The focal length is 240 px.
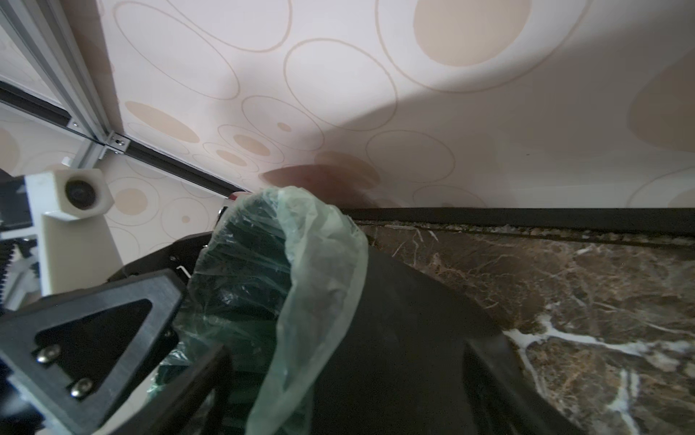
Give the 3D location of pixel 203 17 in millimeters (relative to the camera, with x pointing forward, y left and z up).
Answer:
(184, 109, 141)

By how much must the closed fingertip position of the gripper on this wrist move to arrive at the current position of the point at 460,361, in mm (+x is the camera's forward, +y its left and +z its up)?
(51, -68, -31)

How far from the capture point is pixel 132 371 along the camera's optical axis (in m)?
0.124

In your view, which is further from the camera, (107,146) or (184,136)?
(107,146)

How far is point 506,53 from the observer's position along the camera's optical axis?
0.146 metres

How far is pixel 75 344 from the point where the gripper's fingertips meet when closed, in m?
0.143

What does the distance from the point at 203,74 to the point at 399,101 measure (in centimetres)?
20.2

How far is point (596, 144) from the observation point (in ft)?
0.606

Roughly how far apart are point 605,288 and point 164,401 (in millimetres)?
303

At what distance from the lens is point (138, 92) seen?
325 mm

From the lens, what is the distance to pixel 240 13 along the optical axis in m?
0.173

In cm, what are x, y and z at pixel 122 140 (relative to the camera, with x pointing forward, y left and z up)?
(51.5, 47.6, 15.0)

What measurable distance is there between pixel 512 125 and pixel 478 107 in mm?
33

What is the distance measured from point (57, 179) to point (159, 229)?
0.511 meters

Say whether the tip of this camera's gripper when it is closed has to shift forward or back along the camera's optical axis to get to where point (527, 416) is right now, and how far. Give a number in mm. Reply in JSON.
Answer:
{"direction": "back", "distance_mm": 34}

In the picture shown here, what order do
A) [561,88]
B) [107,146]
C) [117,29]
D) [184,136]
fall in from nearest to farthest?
[561,88]
[117,29]
[184,136]
[107,146]

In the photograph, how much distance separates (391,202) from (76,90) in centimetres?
43.0

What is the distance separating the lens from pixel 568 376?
8.00 inches

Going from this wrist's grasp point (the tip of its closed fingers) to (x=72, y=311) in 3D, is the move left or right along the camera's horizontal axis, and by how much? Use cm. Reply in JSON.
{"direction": "left", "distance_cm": 13.4}

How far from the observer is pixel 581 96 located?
155mm

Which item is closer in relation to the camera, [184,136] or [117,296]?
[117,296]

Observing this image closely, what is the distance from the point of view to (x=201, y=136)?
412 millimetres

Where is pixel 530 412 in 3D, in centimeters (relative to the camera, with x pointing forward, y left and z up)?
(6.1, -4.6, -4.6)

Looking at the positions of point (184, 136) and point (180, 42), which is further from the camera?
point (184, 136)

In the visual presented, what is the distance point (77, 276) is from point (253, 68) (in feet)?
0.653

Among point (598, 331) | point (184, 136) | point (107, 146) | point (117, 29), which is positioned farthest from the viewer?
point (107, 146)

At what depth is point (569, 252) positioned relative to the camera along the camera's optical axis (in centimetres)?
23.0
